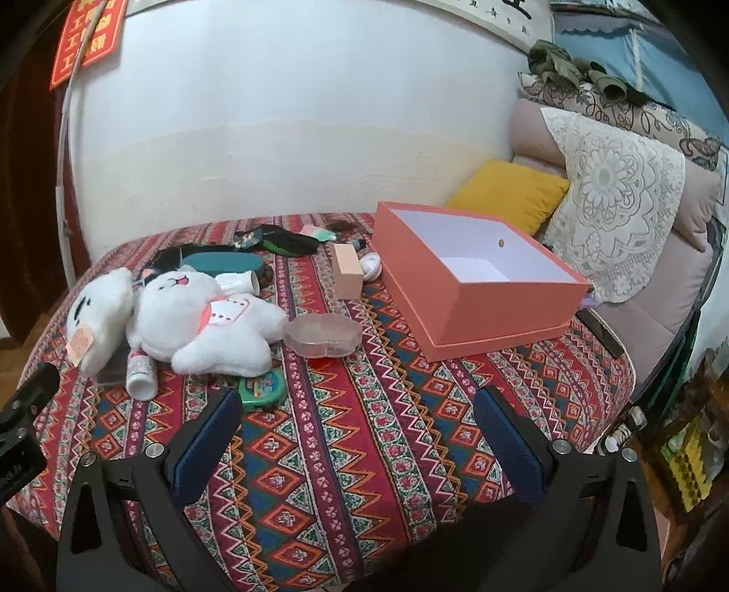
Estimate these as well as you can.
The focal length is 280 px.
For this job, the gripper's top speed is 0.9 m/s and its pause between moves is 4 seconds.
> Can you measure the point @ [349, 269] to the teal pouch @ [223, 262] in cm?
21.2 cm
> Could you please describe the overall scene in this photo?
A table covered with a colourful patterned cloth holds white plush toys, an open coral-coloured box and various small items. Behind it is a pale wall, with a padded seat, a yellow cushion and a lace cover to the right. Dark gripper jaws reach in from the bottom of the view.
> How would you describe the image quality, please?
Fairly clear, with wide-angle distortion and dark corners
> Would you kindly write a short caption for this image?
A robot gripper faces a brightly patterned table with plush toys and an open box.
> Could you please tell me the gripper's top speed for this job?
The gripper's top speed for this job is 0.9 m/s.
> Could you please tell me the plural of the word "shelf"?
Shelves
